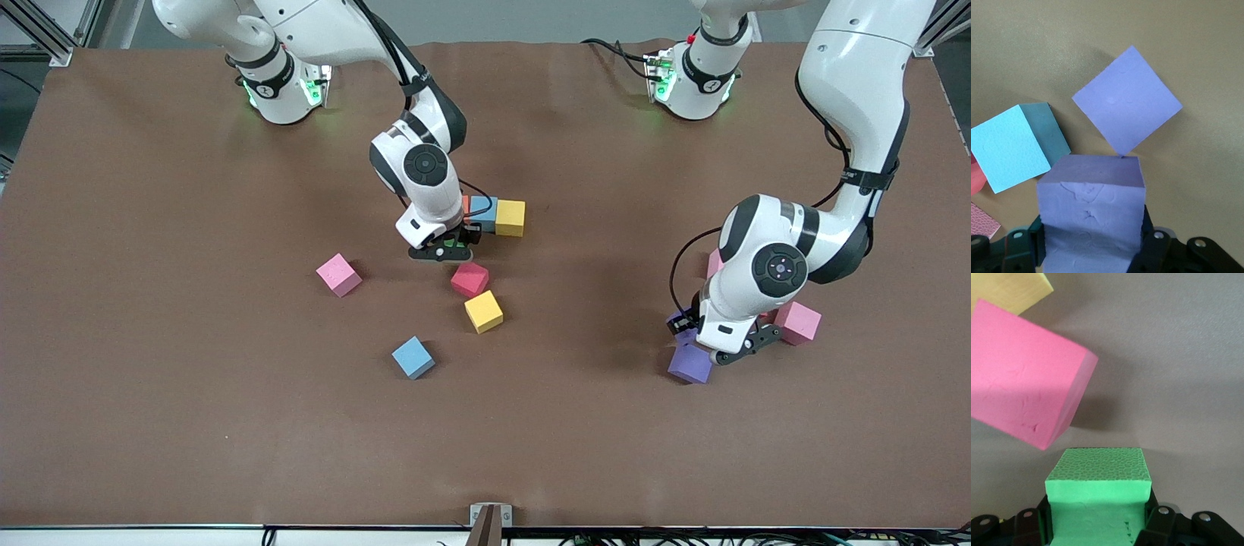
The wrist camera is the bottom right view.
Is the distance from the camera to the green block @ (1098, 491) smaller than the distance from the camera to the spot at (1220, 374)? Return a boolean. True
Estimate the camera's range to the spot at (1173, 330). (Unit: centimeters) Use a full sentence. The spot at (1173, 330) appears at a camera distance of 16.1 centimeters.
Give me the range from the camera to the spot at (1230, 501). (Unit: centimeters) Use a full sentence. From where the picture was taken, the spot at (1230, 501) is about 17.9 centimeters away.
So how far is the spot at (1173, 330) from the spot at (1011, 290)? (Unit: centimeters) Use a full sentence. The Euclidean distance from the spot at (1173, 330) to the spot at (1011, 290) measures 11.1 centimeters.
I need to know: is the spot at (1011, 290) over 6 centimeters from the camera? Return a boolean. True
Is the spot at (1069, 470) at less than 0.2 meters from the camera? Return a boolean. True
